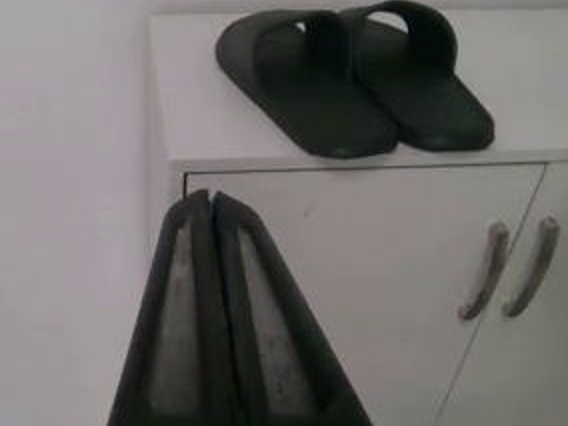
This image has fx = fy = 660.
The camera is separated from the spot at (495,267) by 44.9 centimeters.
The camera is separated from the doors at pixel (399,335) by 48.1 centimeters.
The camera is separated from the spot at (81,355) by 74.3 centimeters.
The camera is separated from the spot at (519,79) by 50.1 centimeters.
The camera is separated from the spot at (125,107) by 59.0 centimeters.
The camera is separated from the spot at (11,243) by 63.5 centimeters.
